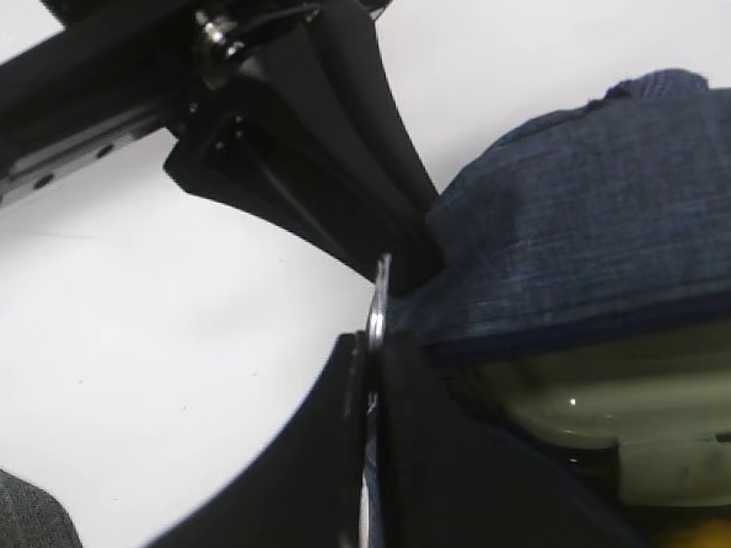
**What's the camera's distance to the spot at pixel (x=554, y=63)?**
Approximately 45.8 centimeters.

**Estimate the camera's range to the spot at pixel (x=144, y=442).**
Close to 30.9 centimeters.

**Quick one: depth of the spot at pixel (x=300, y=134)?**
About 14.8 centimeters from the camera.

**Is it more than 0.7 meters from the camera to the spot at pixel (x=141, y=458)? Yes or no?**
No

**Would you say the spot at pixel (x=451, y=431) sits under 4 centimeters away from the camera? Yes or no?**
No

